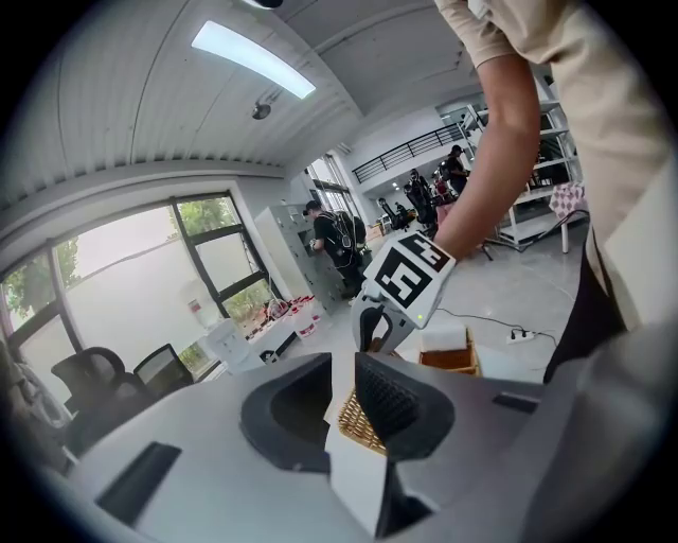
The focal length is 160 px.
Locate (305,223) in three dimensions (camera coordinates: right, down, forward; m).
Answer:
(-0.618, -0.861, 2.707)

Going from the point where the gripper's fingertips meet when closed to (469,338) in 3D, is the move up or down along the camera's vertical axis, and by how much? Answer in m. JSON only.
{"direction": "down", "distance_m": 0.101}

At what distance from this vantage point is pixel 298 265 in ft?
7.530

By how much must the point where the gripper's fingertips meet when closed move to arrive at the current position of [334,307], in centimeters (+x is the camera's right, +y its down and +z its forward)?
(-12.1, 56.5, 265.1)

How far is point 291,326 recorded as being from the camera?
1968mm

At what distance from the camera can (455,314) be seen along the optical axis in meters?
1.368

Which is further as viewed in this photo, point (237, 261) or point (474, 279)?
point (237, 261)

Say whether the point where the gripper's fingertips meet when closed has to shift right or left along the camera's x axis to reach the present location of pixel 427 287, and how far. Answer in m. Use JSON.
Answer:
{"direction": "right", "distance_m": 0.077}

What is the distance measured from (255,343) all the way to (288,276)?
108.5 cm

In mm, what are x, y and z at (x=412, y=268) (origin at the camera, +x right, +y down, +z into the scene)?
(72, -3, 151)

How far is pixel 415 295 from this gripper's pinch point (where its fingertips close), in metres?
0.089

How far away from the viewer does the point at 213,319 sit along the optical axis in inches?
52.28

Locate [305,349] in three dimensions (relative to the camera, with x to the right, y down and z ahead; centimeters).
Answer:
(-47.1, 104.4, 199.4)

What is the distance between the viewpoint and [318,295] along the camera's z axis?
2.482 m

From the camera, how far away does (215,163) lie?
172.7 cm

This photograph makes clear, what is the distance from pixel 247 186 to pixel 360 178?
6659mm

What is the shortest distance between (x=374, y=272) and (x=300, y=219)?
2690 mm

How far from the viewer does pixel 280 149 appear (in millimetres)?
2369

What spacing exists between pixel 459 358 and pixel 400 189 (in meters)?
9.326

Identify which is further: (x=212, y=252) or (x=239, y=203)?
(x=239, y=203)

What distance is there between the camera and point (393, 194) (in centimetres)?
800.6

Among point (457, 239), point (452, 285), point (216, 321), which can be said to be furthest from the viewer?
point (452, 285)

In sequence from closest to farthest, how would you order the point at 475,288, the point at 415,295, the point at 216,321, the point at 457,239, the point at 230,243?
the point at 415,295 → the point at 457,239 → the point at 216,321 → the point at 475,288 → the point at 230,243

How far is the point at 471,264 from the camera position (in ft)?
6.443

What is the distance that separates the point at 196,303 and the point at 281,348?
131.3cm

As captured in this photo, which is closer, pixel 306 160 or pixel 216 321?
pixel 216 321
